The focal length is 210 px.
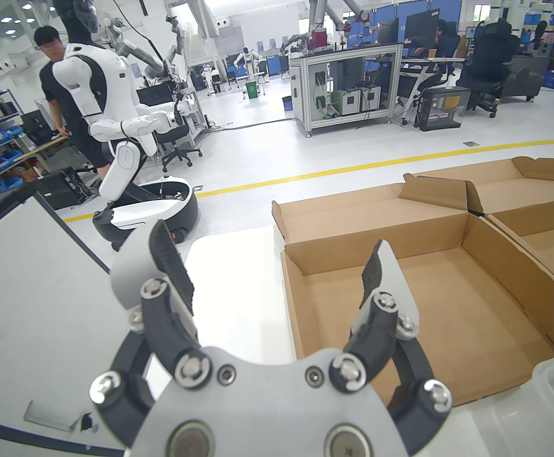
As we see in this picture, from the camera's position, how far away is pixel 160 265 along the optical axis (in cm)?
9.0

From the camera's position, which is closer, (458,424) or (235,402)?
(235,402)

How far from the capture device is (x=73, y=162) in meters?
2.85

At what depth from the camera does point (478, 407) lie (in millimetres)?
191

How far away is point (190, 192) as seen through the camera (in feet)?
5.24

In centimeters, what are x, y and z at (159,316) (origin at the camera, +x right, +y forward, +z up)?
(-3.8, 7.1, -2.9)

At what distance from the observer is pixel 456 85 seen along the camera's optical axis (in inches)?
105.60

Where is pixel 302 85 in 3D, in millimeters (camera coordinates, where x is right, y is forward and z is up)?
(397, 2466, 1779)

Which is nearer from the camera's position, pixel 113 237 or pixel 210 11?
pixel 113 237

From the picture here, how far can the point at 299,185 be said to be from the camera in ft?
6.41

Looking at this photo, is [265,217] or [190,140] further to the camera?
[190,140]

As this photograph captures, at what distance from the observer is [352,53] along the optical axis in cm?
228.8

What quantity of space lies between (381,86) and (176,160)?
305.2 centimetres

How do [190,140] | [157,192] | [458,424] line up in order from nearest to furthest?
[458,424] < [157,192] < [190,140]

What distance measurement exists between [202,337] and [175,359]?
0.29 meters

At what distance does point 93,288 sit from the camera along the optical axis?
0.48m

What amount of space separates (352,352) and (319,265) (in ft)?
0.97

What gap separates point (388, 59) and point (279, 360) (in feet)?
11.50

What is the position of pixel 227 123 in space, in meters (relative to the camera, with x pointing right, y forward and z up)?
(-0.804, 3.913, 2.047)

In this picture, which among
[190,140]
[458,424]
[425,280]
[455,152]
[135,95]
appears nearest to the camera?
[458,424]

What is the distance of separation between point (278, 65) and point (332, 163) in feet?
16.86

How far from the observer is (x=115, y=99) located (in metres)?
1.10

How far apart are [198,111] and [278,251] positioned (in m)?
4.04
